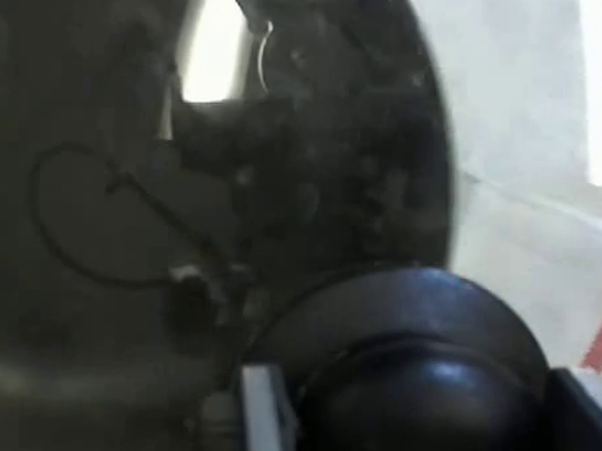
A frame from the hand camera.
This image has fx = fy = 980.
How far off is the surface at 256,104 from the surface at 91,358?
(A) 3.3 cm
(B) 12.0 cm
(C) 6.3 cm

C

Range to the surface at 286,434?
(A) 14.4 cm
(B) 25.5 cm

A

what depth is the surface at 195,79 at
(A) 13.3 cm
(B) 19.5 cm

B

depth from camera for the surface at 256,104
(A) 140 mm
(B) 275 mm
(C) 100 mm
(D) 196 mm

D

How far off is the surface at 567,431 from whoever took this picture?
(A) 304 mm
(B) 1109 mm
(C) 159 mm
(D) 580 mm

C

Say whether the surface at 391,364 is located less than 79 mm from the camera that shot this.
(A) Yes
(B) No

B

